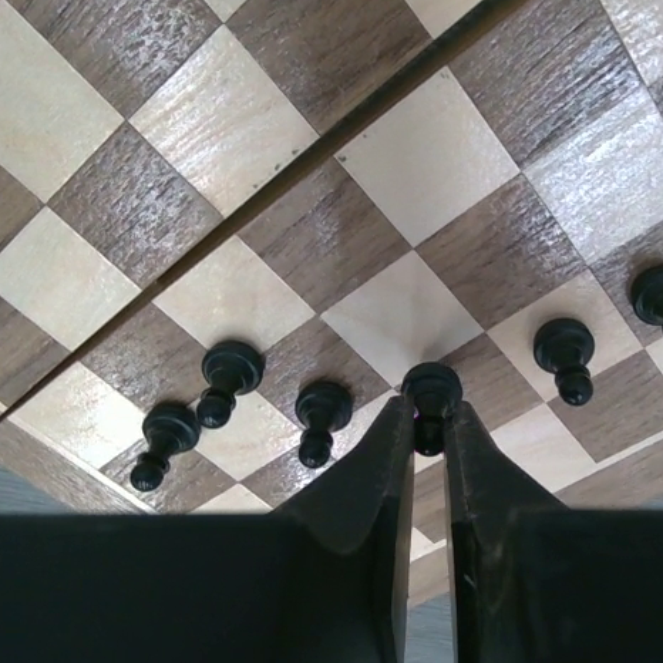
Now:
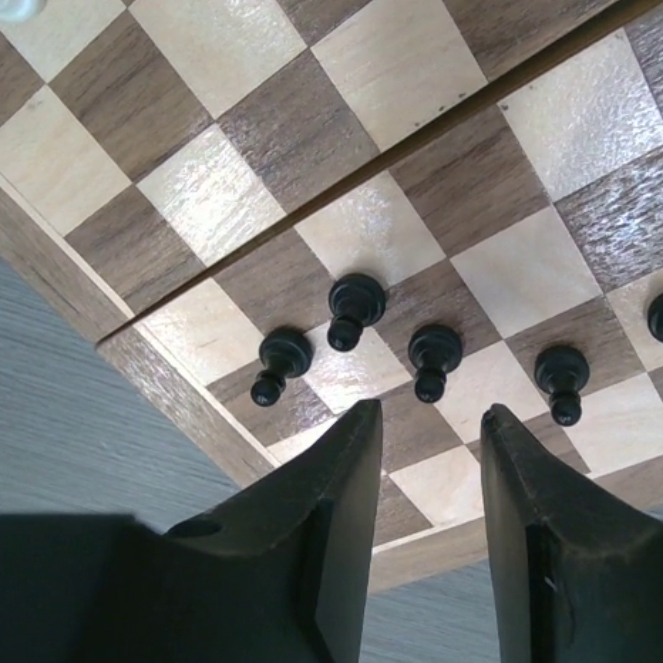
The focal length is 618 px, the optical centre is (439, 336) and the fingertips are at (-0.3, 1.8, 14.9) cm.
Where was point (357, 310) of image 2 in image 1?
[227, 382]
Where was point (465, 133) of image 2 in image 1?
[308, 189]
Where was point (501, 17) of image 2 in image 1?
[318, 70]
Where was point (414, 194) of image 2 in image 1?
[269, 255]
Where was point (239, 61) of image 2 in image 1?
[57, 141]
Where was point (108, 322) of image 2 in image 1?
out of view
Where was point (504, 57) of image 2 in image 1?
[330, 109]
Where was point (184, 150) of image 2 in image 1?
[19, 236]
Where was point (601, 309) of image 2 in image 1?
[485, 347]
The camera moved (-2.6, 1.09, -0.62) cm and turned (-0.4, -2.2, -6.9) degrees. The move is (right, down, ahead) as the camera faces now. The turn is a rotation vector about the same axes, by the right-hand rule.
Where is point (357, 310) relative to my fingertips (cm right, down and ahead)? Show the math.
Match in image 1: (227, 382)
Lens distortion: small
With the camera's turn undone = (227, 382) rotated by (0.4, 2.2, 6.9) degrees = (250, 353)
Disparity in x = 250 − 357 = -107 px
Pixels from centre = 250 − 439 = -189 px
Depth = (focal length × move right − pixels from centre × move ahead) ÷ disparity = (618 × (-2.6) − (-189) × (-0.62)) ÷ (-107) = (-1606.8 − 117.18) ÷ (-107) = -1723.98 ÷ (-107) = 16.1 cm
Right of the camera = (x − centre x) × depth ÷ focal length = (357 − 439) × 16.1 ÷ 618 = -2.1 cm
Down from the camera = (y − centre y) × depth ÷ focal length = (310 − 336) × 16.1 ÷ 618 = -0.7 cm
From the fingertips = (right, down, depth) − fingertips = (-2.1, -0.7, 16.1) − (-0.3, 1.8, 14.9) = (-1.8, -2.5, 1.2) cm
Is that point where the fingertips would close? no
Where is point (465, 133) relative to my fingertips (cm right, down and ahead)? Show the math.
Match in image 1: (308, 189)
Lens distortion: small
With the camera's turn undone = (308, 189) rotated by (0.4, 2.2, 6.9) degrees = (351, 172)
Disparity in x = 351 − 465 = -114 px
Pixels from centre = 351 − 439 = -88 px
Depth = (focal length × move right − pixels from centre × move ahead) ÷ disparity = (618 × (-2.6) − (-88) × (-0.62)) ÷ (-114) = (-1606.8 − 54.56) ÷ (-114) = -1661.36 ÷ (-114) = 14.6 cm
Right of the camera = (x − centre x) × depth ÷ focal length = (465 − 439) × 14.6 ÷ 618 = 0.6 cm
Down from the camera = (y − centre y) × depth ÷ focal length = (133 − 336) × 14.6 ÷ 618 = -4.8 cm
From the fingertips = (right, down, depth) − fingertips = (0.6, -4.8, 14.6) − (-0.3, 1.8, 14.9) = (0.9, -6.6, -0.3) cm
Is that point where the fingertips would close? no
